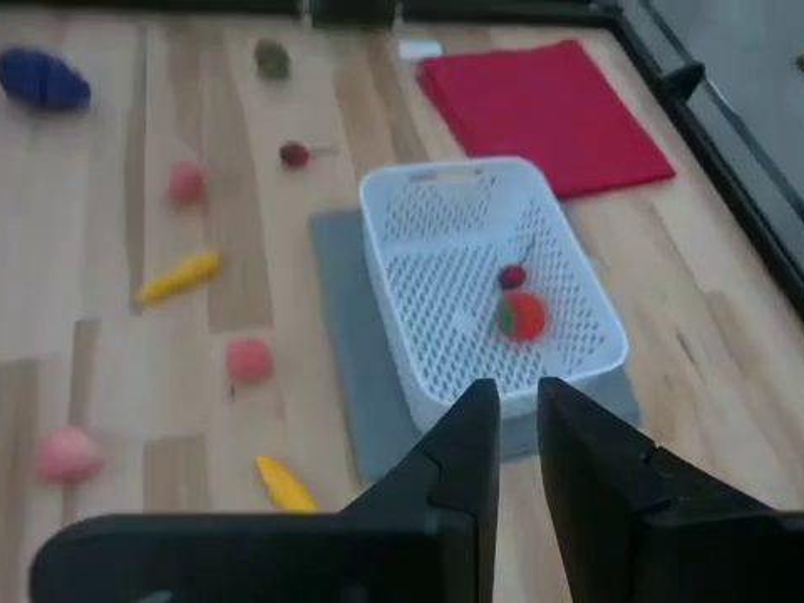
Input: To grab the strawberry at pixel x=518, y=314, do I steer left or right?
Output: right
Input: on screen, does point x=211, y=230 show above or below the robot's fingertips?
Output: Above.
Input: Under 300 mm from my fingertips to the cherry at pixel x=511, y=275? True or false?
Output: False.
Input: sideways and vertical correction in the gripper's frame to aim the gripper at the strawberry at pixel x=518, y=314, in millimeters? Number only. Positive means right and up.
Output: (30, -101)
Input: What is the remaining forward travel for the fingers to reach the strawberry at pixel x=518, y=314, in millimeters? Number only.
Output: 299
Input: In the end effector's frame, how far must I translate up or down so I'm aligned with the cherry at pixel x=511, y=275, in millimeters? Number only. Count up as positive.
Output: -84
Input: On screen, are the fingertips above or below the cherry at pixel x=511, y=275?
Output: Below.
